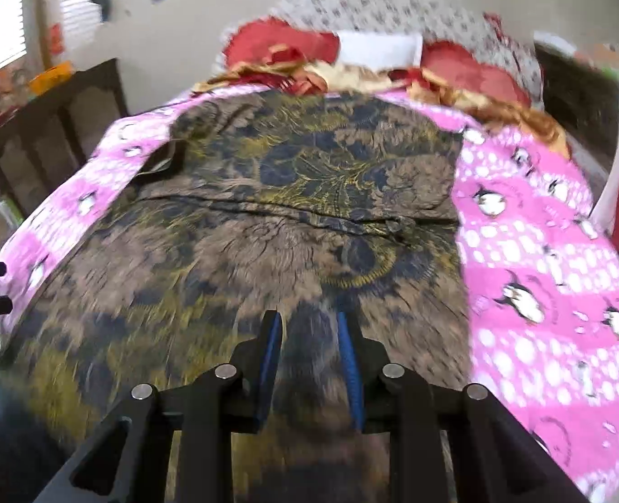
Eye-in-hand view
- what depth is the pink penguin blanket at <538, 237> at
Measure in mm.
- 232 mm
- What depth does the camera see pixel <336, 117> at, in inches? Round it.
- 14 in
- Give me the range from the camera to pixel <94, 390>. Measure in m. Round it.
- 0.15 m
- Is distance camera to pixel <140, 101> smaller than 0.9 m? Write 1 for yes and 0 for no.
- 0
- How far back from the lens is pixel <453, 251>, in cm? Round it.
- 22 cm
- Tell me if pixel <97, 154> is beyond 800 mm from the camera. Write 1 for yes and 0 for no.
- 0
